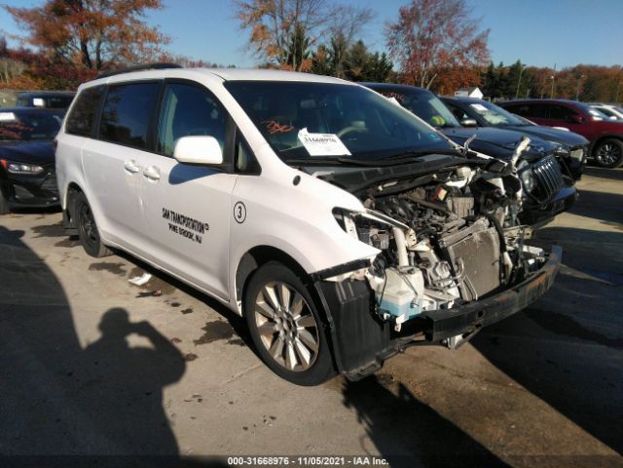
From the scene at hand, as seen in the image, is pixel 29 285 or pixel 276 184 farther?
pixel 29 285

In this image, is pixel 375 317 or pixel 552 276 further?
pixel 552 276

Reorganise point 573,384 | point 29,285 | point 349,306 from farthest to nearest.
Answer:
1. point 29,285
2. point 573,384
3. point 349,306

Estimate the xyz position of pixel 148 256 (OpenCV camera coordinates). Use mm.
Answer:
(-1429, 200, 4246)

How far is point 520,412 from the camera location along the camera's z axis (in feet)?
9.34

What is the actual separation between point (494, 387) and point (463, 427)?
51 centimetres

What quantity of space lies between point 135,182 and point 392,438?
112 inches

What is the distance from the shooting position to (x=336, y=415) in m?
2.83

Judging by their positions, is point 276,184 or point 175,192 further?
point 175,192

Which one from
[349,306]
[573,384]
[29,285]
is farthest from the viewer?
[29,285]

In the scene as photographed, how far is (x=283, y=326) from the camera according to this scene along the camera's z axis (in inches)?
121

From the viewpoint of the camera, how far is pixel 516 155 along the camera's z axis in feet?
12.9

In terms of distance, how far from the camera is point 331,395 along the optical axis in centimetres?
303

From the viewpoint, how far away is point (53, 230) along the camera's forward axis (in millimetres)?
6832

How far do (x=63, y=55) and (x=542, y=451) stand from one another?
29945 millimetres

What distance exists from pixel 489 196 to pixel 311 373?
77.1 inches

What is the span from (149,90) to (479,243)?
2.95m

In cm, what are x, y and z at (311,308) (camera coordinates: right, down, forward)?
(0, 43, 280)

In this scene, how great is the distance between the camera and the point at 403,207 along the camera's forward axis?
3191 millimetres

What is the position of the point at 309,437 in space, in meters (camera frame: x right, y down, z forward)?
(-0.01, 1.11, 2.66)

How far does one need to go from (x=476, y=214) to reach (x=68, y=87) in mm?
28566

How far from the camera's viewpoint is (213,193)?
10.8ft

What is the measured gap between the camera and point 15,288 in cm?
476
